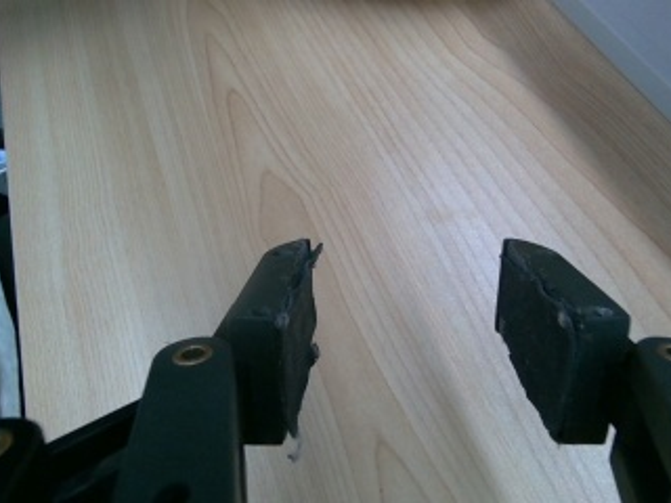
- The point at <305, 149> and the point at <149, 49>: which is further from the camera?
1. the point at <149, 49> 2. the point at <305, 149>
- 1
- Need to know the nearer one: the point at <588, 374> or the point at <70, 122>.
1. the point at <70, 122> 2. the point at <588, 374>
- 2
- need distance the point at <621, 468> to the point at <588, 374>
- 0.015 m
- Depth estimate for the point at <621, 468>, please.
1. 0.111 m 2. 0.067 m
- 2
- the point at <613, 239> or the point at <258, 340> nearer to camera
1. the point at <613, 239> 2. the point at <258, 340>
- 2
